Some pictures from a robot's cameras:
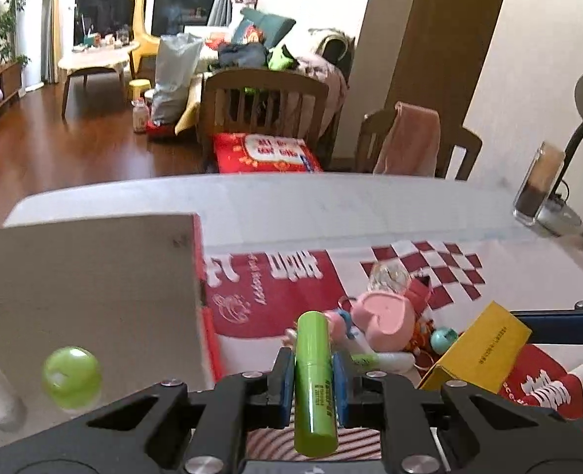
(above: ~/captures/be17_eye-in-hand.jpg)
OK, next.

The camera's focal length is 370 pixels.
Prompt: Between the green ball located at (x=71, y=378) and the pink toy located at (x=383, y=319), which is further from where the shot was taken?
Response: the pink toy

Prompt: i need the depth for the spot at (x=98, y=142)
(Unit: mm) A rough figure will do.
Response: 2321 millimetres

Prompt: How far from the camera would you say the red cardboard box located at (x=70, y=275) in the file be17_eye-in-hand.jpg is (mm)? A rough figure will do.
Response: 317 millimetres

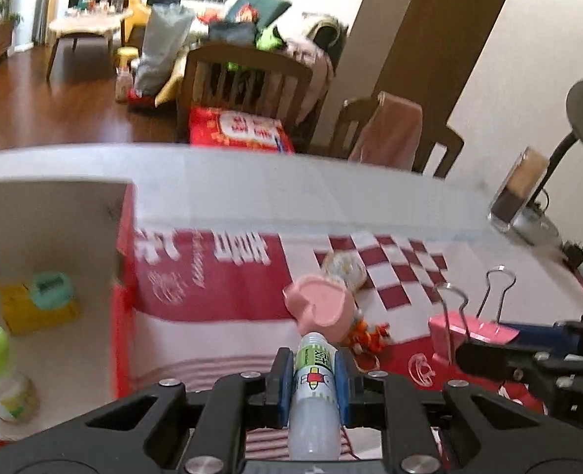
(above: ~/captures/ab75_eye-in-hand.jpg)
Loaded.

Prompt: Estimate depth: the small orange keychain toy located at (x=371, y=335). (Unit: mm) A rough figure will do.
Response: 346 millimetres

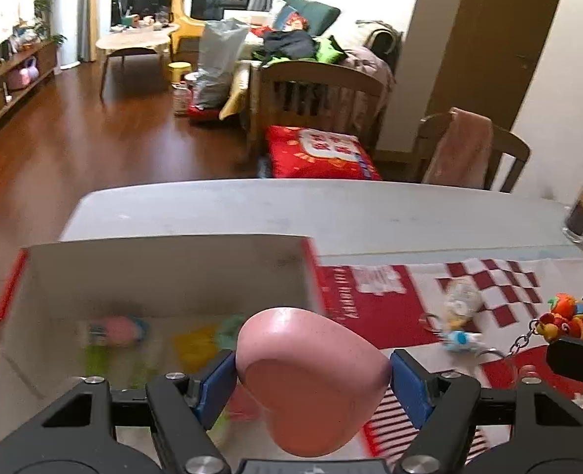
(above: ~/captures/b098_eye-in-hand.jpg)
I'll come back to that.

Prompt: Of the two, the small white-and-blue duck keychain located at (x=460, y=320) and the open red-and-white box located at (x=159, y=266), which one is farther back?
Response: the small white-and-blue duck keychain

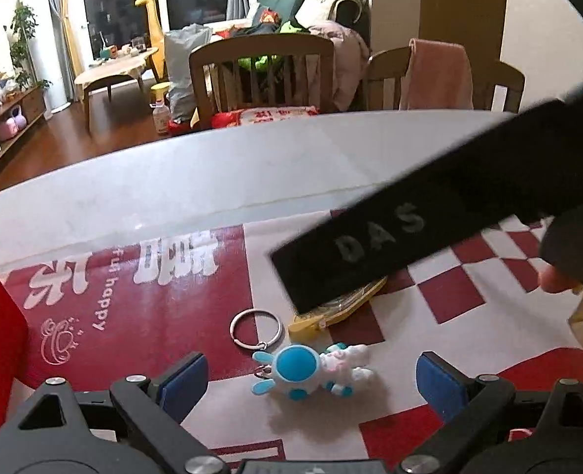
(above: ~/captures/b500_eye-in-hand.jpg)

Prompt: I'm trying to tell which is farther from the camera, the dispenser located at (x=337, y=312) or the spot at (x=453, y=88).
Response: the spot at (x=453, y=88)

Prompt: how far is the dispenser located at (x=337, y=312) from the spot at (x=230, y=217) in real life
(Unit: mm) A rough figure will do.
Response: 128 millimetres

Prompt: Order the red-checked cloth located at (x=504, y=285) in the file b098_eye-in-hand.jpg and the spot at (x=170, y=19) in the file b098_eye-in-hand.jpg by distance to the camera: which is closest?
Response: the red-checked cloth located at (x=504, y=285) in the file b098_eye-in-hand.jpg

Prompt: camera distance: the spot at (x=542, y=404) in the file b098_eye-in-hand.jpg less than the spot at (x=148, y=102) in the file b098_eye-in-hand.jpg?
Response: yep

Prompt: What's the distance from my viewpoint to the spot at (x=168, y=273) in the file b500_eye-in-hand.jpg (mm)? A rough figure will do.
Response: 239 millimetres

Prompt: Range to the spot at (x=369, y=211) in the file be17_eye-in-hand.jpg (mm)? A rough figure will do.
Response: 577 millimetres

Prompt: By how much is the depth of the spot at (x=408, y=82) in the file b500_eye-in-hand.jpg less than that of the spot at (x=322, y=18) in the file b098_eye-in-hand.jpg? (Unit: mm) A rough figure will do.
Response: 1701 millimetres

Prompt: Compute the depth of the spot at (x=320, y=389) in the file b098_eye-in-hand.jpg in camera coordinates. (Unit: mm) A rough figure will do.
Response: 131 millimetres

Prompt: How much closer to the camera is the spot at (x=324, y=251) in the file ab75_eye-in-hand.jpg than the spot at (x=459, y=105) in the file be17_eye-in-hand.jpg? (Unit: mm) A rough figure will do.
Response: 1909 millimetres

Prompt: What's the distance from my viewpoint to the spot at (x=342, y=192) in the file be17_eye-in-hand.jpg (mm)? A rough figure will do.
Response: 609 millimetres

